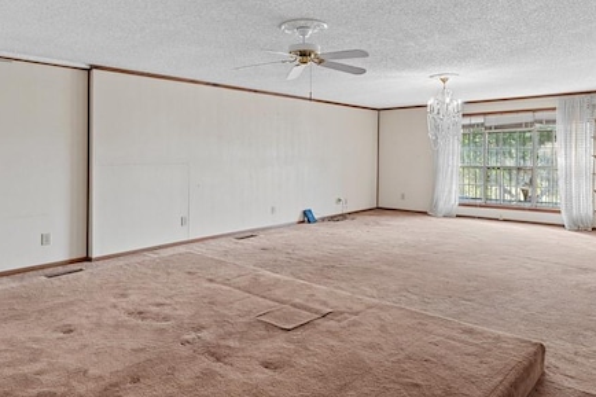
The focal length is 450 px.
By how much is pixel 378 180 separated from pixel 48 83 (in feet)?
23.5

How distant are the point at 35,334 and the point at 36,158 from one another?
9.10 ft

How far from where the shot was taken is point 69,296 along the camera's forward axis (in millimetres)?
3679

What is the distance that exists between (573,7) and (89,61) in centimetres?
478

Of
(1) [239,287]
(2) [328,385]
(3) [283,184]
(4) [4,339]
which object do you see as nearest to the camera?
(2) [328,385]

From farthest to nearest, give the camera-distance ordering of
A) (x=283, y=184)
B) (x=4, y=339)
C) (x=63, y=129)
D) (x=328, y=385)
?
(x=283, y=184) → (x=63, y=129) → (x=4, y=339) → (x=328, y=385)

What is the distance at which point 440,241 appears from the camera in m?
6.61

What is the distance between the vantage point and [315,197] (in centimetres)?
883

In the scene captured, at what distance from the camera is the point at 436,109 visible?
6.43m

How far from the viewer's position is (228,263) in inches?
193

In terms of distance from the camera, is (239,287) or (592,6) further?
(239,287)

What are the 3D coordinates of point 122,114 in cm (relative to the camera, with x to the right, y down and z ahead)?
(-222, -107, 565)

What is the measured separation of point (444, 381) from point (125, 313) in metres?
2.17

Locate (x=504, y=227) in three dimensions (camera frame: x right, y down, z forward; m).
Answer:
(3.59, 0.49, 7.81)

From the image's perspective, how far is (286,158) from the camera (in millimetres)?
8120

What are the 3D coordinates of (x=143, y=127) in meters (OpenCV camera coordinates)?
(-2.03, -0.95, 5.88)

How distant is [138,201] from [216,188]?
1.32 m

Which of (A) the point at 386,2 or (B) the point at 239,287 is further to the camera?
(B) the point at 239,287

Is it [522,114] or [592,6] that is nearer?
[592,6]

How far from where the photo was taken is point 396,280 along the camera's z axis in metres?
4.59

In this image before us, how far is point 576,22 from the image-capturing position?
3.43 m

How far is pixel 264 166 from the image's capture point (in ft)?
25.2

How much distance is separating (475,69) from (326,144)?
396cm
